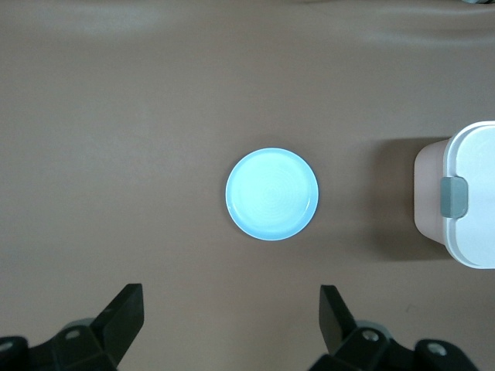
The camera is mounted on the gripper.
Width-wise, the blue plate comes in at 18.9cm.
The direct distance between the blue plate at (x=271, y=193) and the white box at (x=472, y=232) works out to 34.6cm.
